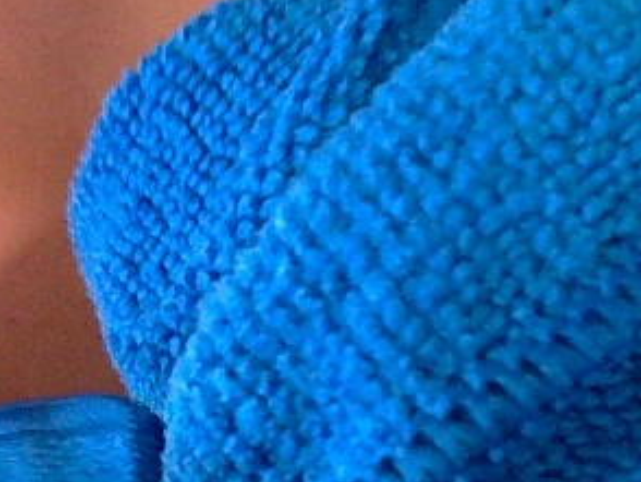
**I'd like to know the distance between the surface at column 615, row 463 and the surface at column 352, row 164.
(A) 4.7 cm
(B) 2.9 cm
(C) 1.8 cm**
(B)

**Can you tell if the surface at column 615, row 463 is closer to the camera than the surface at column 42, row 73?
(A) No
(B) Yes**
(B)

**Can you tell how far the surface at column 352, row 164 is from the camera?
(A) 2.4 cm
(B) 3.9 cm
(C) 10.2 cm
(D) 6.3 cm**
(D)

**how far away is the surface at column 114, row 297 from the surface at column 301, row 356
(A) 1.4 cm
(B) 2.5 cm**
(B)

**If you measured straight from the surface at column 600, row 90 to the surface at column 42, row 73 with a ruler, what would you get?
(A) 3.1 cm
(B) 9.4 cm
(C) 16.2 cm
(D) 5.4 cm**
(C)

